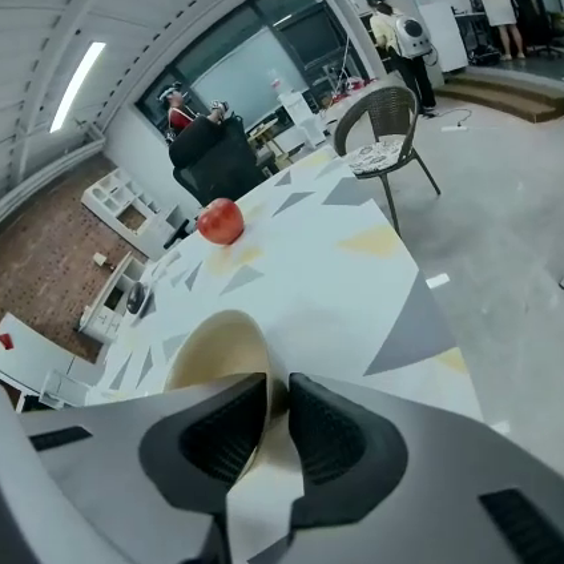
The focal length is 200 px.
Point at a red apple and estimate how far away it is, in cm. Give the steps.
Location: (222, 221)
Edge pixels: (205, 239), (237, 207)
Span in the image = sqrt((237 - 205)**2 + (239 - 207)**2) = 45 px
Actual span ~ 7.6 cm
Distance from the camera = focal length * actual span / span in the image = 200 * 7.6 / 45 = 33.8 cm
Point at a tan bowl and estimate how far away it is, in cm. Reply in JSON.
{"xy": [208, 350], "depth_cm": 15.0}
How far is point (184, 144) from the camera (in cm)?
94.9
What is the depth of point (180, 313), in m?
0.31
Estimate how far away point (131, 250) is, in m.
3.03
